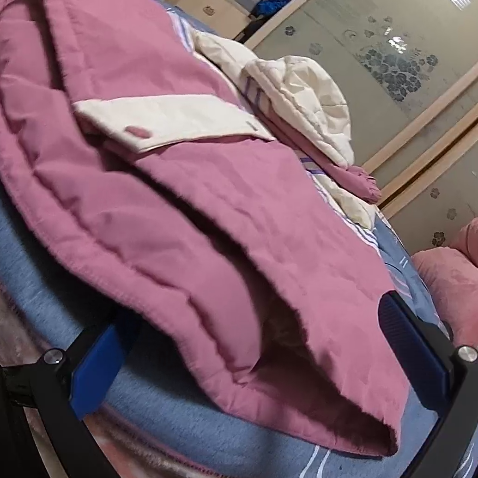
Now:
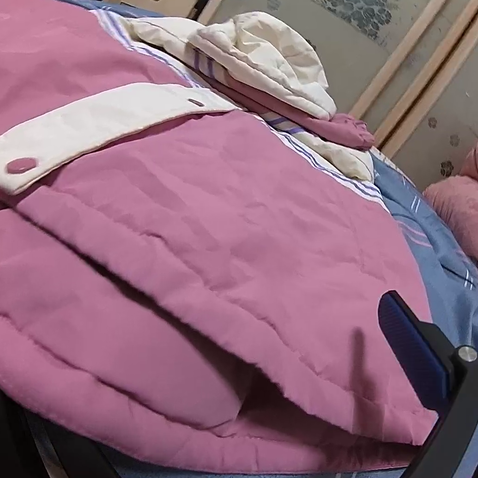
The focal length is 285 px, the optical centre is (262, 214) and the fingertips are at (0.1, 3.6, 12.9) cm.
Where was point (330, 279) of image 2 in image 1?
[336, 283]
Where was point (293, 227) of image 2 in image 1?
[315, 241]
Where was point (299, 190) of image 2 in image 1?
[319, 217]
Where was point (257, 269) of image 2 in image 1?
[295, 259]
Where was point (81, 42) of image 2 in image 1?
[169, 43]
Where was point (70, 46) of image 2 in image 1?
[165, 46]
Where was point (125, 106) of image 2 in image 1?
[206, 113]
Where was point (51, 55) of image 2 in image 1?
[154, 49]
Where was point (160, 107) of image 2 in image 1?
[230, 122]
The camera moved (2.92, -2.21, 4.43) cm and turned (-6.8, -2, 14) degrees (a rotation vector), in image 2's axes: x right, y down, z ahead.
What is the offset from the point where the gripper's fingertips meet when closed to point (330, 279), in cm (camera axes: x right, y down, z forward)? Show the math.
Match in image 1: (336, 283)
Lens distortion: small
Without the rotation = (336, 283) rotated by (6.8, 2, -14) degrees = (356, 228)
Shift in y = 228 - 279 = -51 px
Pixels from centre = 228 - 214 = 14 px
Depth = (focal length · move down - pixels from centre · move ahead) / shift = (285 · (-2.21) - 14 · 4.43) / (-51) = (-629.85 - 62.02) / (-51) = -691.87 / (-51) = 13.6 cm
Right of the camera ≈ 3.4 cm
Down from the camera ≈ 3.2 cm
Offset = (right, down, depth) - fingertips = (3.4, 3.2, 13.6) - (0.1, 3.6, 12.9) = (3.3, -0.4, 0.7) cm
Between the fingers? maybe
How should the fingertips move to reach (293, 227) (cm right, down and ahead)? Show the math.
Match in image 1: (315, 241)
Lens distortion: small
Without the rotation = (315, 241) rotated by (6.8, 2, -14) degrees = (326, 193)
Shift in y = 193 - 227 = -34 px
Pixels from centre = 193 - 214 = -21 px
Depth = (focal length · move down - pixels from centre · move ahead) / shift = (285 · (-2.21) - (-21) · 4.43) / (-34) = (-629.85 - (-93.03)) / (-34) = -536.82 / (-34) = 15.8 cm
Right of the camera = (x - centre x) · depth / focal length = (293 - 262) · 15.8 / 285 = 1.7 cm
Down from the camera = (y - centre y) · depth / focal length = (227 - 214) · 15.8 / 285 = 0.7 cm
Offset = (right, down, depth) - fingertips = (1.7, 0.7, 15.8) - (0.1, 3.6, 12.9) = (1.6, -2.9, 2.9) cm
Between the fingers? no
